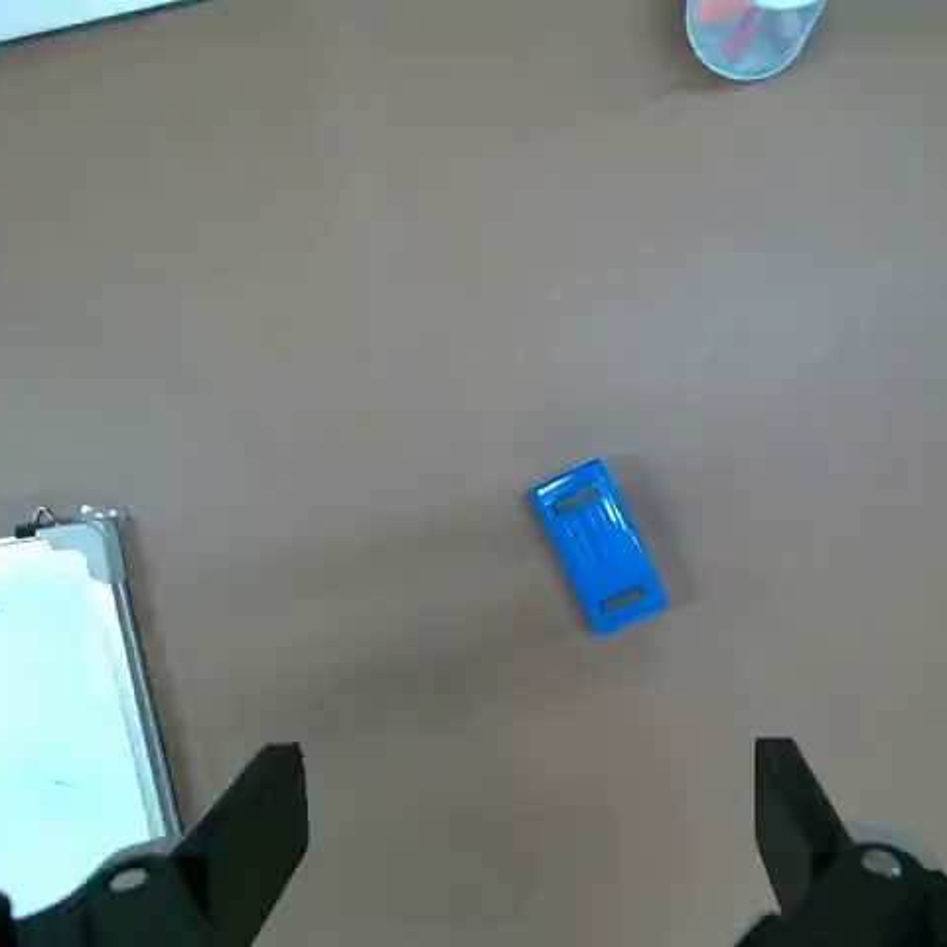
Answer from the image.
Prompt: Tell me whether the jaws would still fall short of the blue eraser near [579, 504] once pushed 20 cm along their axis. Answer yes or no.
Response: yes

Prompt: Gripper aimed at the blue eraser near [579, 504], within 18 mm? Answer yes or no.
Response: yes

